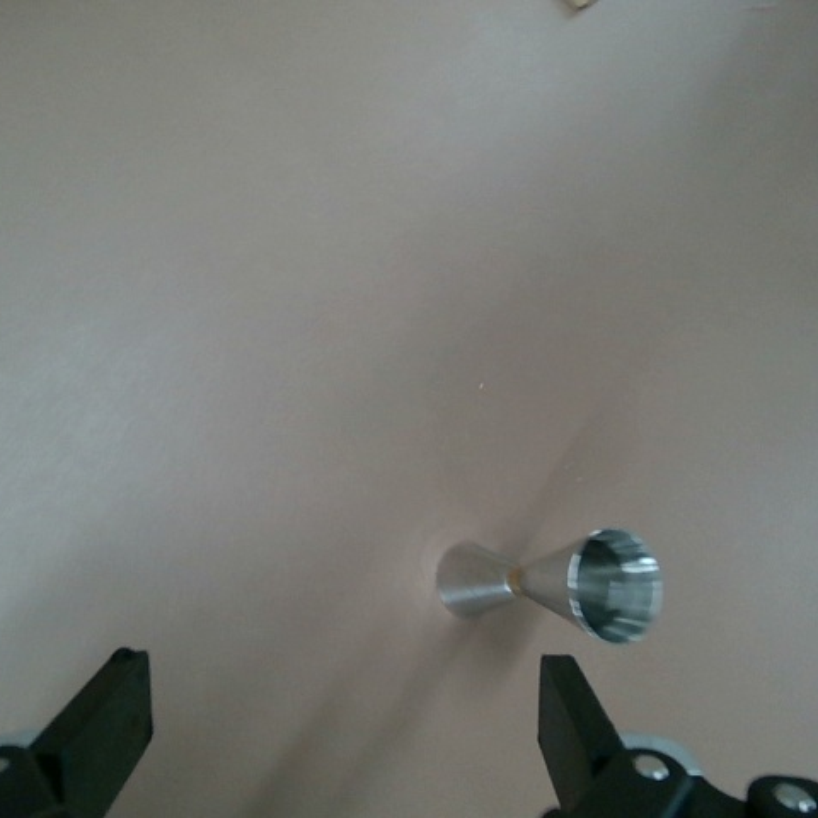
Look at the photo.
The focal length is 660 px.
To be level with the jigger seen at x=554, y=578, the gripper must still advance 11.9 cm.
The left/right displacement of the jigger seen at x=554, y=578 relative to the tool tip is 8.1 cm right.
